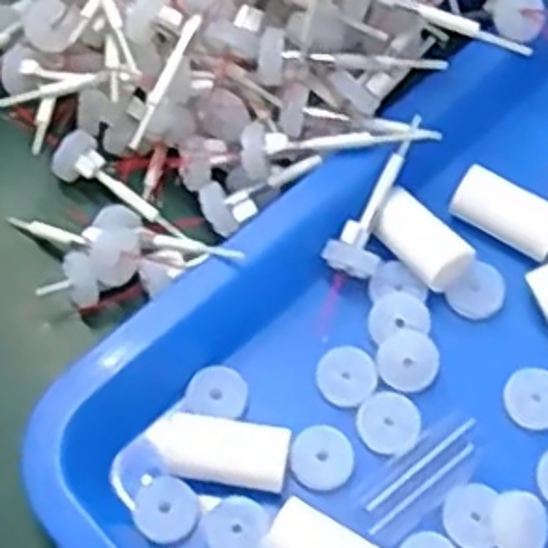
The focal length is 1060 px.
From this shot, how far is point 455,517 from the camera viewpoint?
0.353 meters

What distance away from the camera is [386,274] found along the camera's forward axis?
1.284 ft

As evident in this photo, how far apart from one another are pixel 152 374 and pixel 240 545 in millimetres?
64

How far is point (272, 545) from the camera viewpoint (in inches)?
13.49

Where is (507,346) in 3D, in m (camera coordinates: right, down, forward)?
(0.084, 0.026, 0.385)

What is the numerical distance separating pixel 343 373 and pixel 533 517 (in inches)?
3.11

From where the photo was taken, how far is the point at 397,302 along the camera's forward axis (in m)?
0.382

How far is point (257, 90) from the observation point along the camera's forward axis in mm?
392

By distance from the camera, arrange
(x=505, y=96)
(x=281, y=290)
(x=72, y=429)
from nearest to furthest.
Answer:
(x=72, y=429) → (x=281, y=290) → (x=505, y=96)

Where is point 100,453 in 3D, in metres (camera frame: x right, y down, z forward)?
(-0.058, 0.060, 0.355)

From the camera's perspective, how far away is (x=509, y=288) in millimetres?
392

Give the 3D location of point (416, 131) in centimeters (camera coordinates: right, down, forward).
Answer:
(5.2, -5.2, 38.9)

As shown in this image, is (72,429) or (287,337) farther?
(287,337)

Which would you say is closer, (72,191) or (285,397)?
(285,397)

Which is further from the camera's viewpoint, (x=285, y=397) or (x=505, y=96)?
(x=505, y=96)

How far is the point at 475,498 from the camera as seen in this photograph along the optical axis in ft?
1.165

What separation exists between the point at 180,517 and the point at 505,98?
0.214 metres

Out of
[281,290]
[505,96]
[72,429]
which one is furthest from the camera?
[505,96]

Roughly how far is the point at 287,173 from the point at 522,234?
0.091 m

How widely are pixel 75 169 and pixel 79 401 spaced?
10.5 centimetres

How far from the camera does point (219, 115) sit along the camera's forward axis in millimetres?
391

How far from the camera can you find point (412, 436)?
365 millimetres

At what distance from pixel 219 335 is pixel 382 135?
0.094 meters
